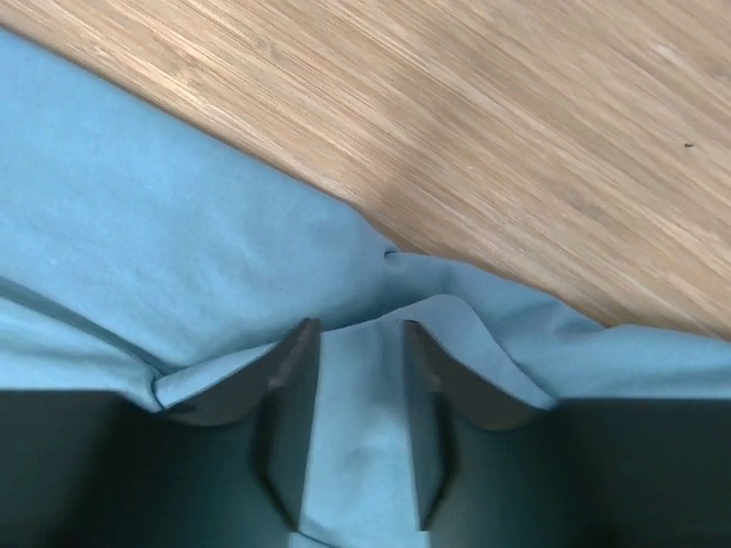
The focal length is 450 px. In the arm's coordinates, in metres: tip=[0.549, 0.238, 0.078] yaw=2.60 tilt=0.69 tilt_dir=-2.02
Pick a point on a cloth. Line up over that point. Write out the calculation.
Cloth: at (166, 256)
Going straight down, the gripper lands at: (368, 293)
Offset right in the picture ≈ -0.094 m
Offset up in the picture ≈ 0.013 m
Picture right, in the arm's axes = (cos(yaw), sin(yaw)) = (cos(2.60), sin(2.60)) = (-0.857, 0.516)
Picture up, in the arm's axes = (-sin(yaw), cos(yaw)) = (-0.516, -0.857)
Move = offset right · picture right + offset up · picture up = -0.094 · (-0.857, 0.516) + 0.013 · (-0.516, -0.857) = (0.074, -0.060) m
Goal = tip + move = (0.549, 0.238) + (0.074, -0.060) = (0.623, 0.178) m
Distance to move = √(0.074² + (-0.060)²) = 0.095 m
Lined up to begin with (within 0.02 m)? 0.095 ≥ 0.02, so no
